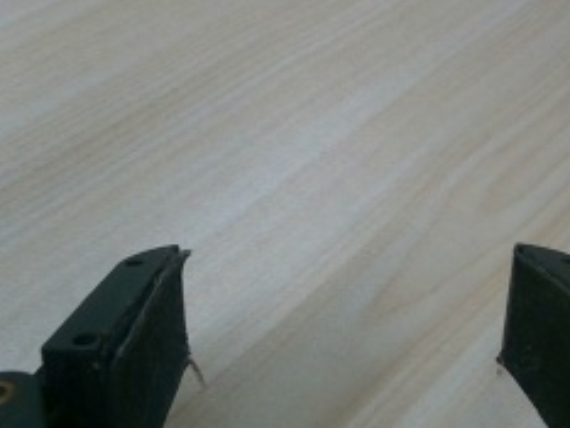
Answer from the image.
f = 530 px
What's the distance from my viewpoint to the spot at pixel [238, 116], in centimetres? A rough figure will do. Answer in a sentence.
The distance between the lens and the spot at pixel [238, 116] is 16 cm.
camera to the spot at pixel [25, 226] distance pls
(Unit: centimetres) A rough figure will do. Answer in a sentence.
In this image, the depth of the spot at pixel [25, 226] is roughly 13 cm.
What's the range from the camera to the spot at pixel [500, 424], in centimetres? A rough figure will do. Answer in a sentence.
From the lens, the spot at pixel [500, 424] is about 13 cm away.
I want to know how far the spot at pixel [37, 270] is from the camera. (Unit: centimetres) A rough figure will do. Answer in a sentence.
Along the camera's viewing axis, the spot at pixel [37, 270] is 13 cm out.
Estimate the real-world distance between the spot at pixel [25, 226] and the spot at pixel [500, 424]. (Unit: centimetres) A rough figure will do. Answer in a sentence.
The distance separating the spot at pixel [25, 226] and the spot at pixel [500, 424] is roughly 13 cm.
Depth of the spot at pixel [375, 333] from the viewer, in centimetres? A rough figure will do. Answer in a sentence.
The spot at pixel [375, 333] is at a depth of 13 cm.
